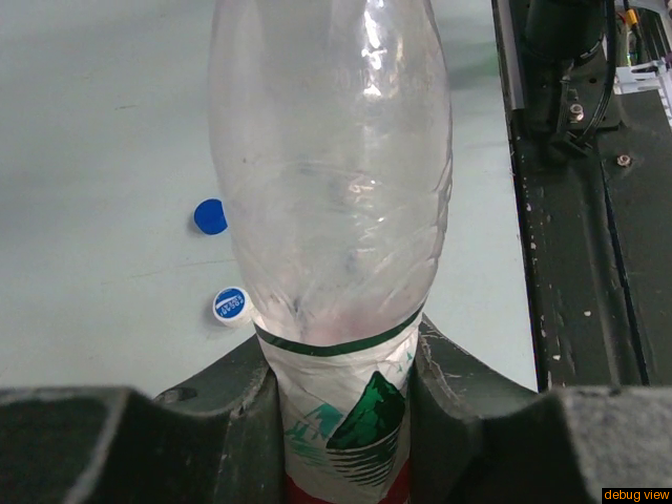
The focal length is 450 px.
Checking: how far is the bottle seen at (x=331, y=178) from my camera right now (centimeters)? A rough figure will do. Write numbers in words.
eight centimetres
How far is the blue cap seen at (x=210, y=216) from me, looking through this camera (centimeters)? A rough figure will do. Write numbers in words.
forty centimetres
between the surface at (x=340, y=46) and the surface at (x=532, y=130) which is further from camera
the surface at (x=532, y=130)
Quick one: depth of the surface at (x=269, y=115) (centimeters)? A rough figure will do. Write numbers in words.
eight centimetres
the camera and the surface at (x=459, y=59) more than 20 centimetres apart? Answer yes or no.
yes
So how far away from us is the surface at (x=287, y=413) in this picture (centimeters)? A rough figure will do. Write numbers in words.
seven centimetres
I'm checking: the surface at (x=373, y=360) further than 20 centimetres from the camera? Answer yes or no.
no
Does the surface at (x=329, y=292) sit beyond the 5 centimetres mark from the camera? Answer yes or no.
yes
